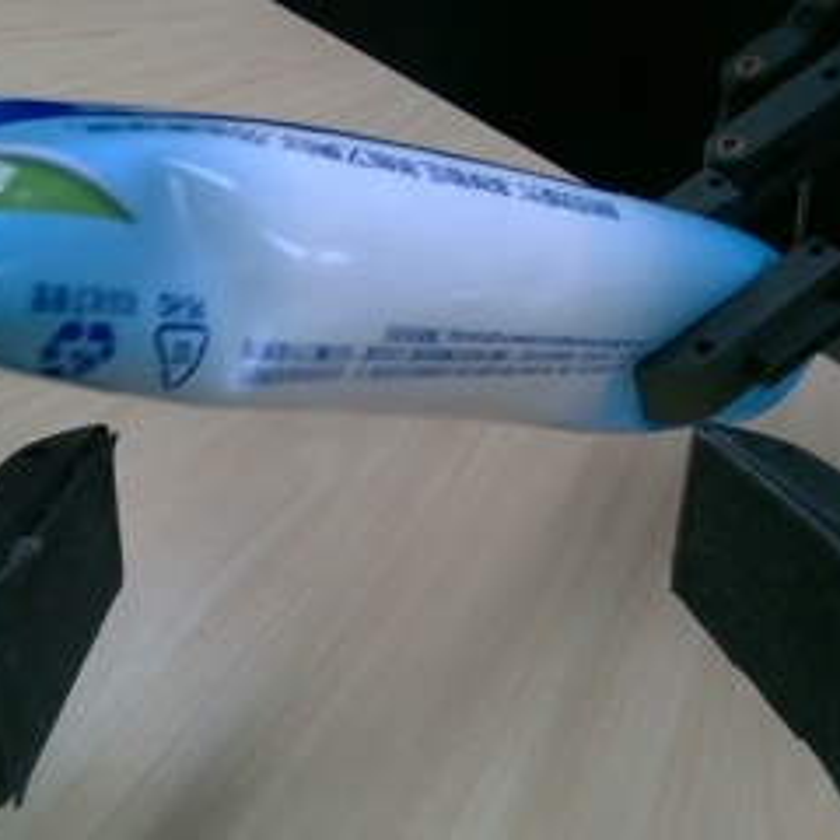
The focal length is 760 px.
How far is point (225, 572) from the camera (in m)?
0.20
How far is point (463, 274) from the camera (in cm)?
10.3
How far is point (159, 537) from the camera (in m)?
0.20
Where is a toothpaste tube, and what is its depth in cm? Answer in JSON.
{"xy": [194, 257], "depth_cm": 8.6}
